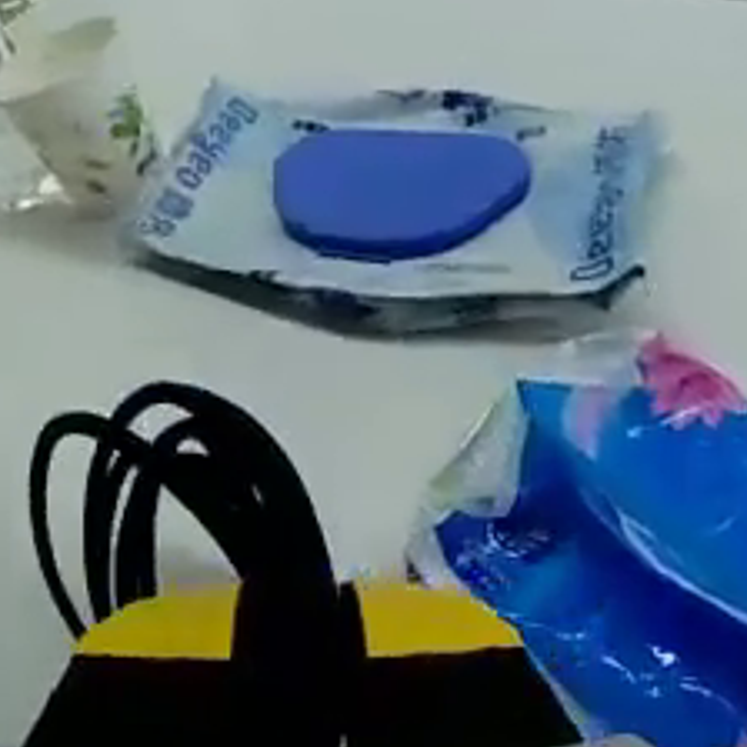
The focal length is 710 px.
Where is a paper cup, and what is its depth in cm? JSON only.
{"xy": [65, 95], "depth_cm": 28.6}
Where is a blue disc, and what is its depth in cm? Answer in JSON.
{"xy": [361, 195], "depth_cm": 27.3}
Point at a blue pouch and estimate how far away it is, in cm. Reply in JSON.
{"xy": [701, 588], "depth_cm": 12.7}
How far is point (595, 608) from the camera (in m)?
0.144
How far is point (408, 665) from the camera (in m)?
0.079
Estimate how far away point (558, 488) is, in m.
0.157
